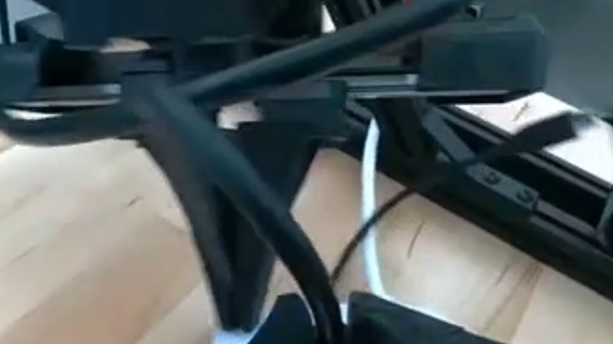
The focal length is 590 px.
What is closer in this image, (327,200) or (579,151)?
(327,200)

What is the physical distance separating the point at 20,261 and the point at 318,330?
0.20m

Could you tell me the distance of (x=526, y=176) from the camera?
1.156 feet

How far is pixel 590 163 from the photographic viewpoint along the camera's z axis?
0.41 metres

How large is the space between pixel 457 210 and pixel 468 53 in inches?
7.12

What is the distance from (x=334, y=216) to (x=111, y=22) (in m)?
0.19

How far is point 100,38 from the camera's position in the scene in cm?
15.1

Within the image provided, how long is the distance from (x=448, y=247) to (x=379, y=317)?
0.796ft

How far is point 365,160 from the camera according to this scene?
0.33 meters

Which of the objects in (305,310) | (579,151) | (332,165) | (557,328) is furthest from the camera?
(579,151)

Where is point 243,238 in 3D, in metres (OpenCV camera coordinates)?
(-0.021, 0.022, 0.190)

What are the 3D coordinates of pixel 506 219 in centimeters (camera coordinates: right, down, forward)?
(10.7, 2.7, 32.6)

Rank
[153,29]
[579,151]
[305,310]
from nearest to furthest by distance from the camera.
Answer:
[305,310] < [153,29] < [579,151]

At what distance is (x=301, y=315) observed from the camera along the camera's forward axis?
0.305ft

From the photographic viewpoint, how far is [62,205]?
0.912 feet

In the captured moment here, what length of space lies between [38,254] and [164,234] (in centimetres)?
5.8

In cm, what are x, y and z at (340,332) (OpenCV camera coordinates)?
(0.5, 2.5, 8.9)

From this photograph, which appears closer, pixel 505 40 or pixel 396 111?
pixel 505 40

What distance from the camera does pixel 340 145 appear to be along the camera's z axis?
14.22 inches

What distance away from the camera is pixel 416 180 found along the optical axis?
0.34 m

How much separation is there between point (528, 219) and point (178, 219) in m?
0.18

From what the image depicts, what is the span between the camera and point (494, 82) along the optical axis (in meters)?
0.17

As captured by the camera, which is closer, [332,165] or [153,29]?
[153,29]
